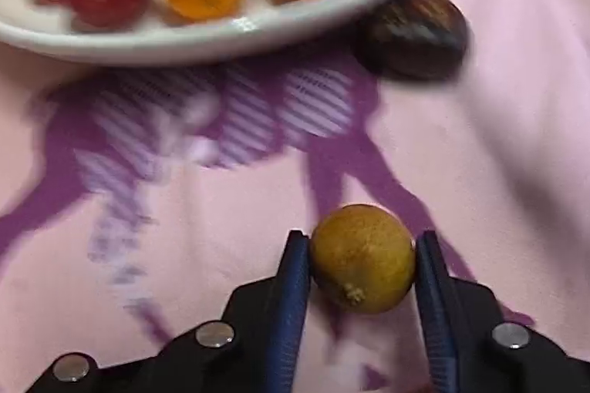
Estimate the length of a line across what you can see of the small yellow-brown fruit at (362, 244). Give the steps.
Real size ≈ 2.8 cm
Edges: (362, 203), (362, 314)
Apparent size = 314 − 203 = 111 px
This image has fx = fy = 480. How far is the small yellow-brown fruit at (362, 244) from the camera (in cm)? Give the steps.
Depth = focal length × real size / apparent size = 480 × 2.8 / 111 = 12.1 cm
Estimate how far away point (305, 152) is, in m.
0.16
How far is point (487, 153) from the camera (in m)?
0.17
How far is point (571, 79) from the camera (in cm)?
20.0
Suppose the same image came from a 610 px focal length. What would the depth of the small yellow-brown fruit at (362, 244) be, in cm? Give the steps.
Depth = focal length × real size / apparent size = 610 × 2.8 / 111 = 15.4 cm
